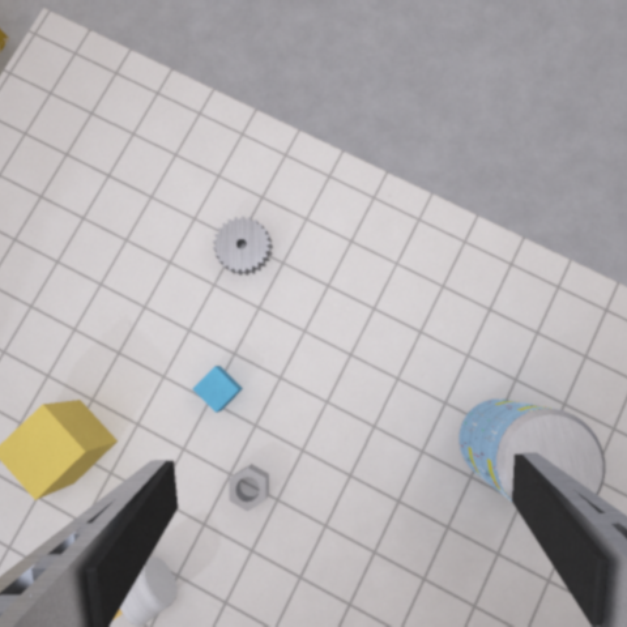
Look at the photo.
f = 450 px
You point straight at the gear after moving 94mm left and 55mm up.
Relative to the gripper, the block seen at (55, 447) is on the left.
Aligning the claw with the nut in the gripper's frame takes 88mm left and 171mm down.
